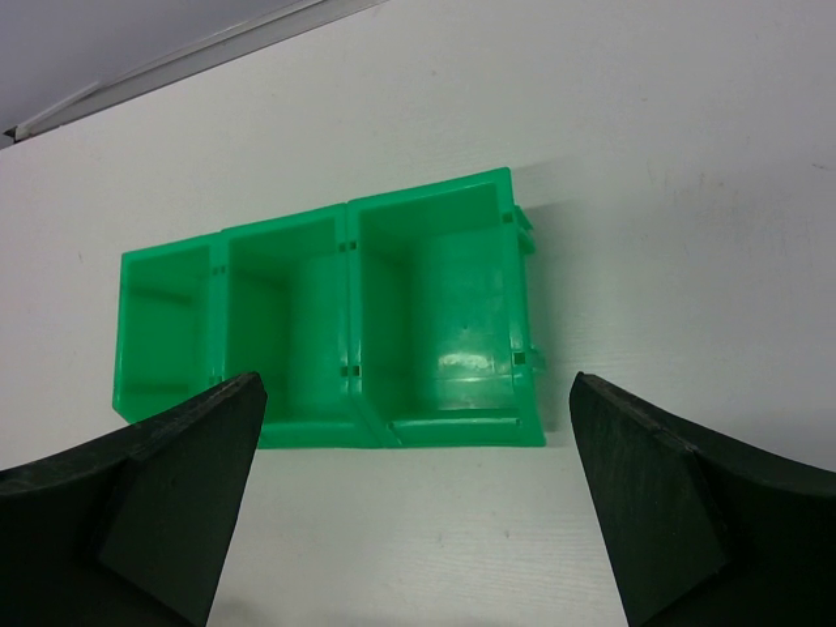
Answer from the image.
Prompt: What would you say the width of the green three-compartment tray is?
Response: 7 inches

